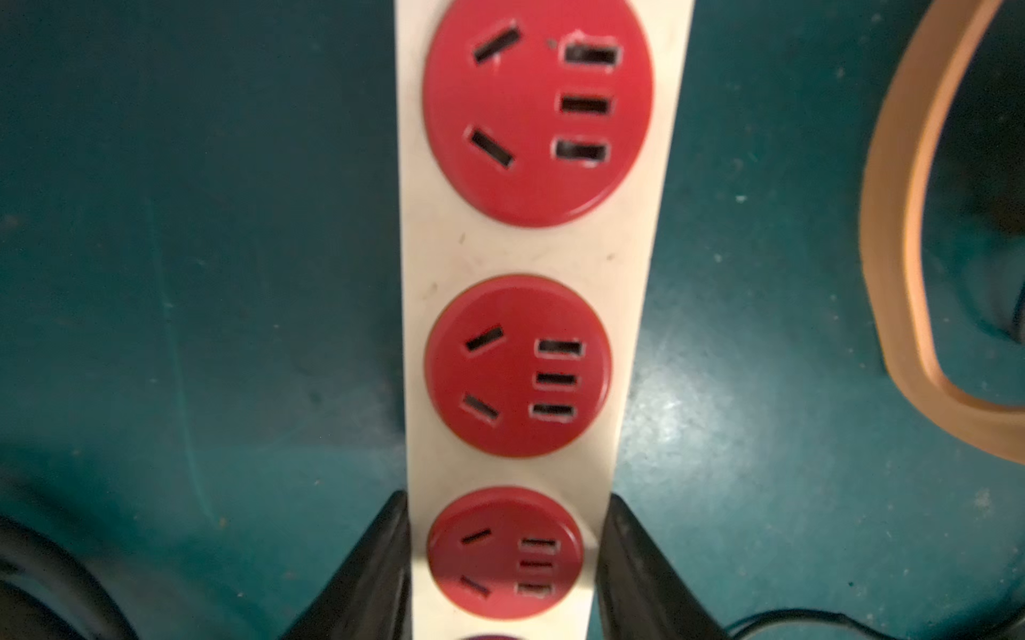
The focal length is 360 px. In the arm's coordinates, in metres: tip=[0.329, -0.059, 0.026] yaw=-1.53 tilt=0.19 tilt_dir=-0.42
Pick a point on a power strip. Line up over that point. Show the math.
Power strip: at (557, 225)
Going straight down, the gripper lands at: (507, 513)
Offset right in the picture ≈ 0.007 m
Offset up in the picture ≈ 0.071 m
Picture right, in the arm's axes = (cos(yaw), sin(yaw)) = (cos(-1.53), sin(-1.53)) = (0.041, -0.999)
Picture up, in the arm's axes = (-sin(yaw), cos(yaw)) = (0.999, 0.041)
Move = offset right × picture right + offset up × picture up = 0.007 × (0.041, -0.999) + 0.071 × (0.999, 0.041) = (0.071, -0.004) m
Target = tip + move = (0.329, -0.059) + (0.071, -0.004) = (0.400, -0.063) m
Distance to move = √(0.071² + (-0.004)²) = 0.071 m
Lined up to begin with (within 0.02 m)? 0.071 ≥ 0.02, so no
